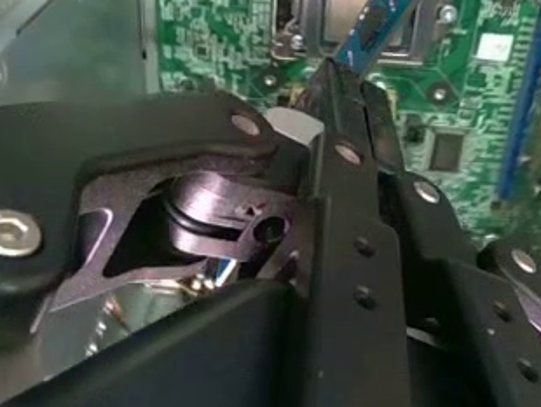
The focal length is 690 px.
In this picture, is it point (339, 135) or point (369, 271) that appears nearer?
point (369, 271)

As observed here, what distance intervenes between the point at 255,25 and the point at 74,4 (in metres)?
0.094

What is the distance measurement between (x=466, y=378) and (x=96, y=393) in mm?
47

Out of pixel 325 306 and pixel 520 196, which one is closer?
pixel 325 306

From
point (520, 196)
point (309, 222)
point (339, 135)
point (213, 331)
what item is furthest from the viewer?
point (520, 196)

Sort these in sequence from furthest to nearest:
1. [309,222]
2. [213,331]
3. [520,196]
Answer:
1. [520,196]
2. [309,222]
3. [213,331]

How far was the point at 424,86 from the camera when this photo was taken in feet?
0.981

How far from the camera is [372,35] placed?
0.176 m

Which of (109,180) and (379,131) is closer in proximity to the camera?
(109,180)

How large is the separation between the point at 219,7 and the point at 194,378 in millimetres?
236

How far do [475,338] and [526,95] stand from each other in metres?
0.230

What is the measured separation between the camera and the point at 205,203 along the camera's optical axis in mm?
113

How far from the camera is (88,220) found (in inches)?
3.97

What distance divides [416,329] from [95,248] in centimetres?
4.9

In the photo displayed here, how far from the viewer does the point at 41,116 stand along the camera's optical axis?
0.093 meters

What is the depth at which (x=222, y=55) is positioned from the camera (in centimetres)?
29.9

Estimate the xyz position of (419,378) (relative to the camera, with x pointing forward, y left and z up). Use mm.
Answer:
(90, -19, -22)

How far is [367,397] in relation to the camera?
0.072m

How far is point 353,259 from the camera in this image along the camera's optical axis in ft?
0.304

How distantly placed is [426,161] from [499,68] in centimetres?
5.5

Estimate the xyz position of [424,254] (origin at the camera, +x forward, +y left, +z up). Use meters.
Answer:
(0.111, -0.025, -0.008)

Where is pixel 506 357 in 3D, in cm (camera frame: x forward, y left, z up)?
(8.8, -3.0, -1.9)

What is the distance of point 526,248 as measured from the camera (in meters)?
0.129
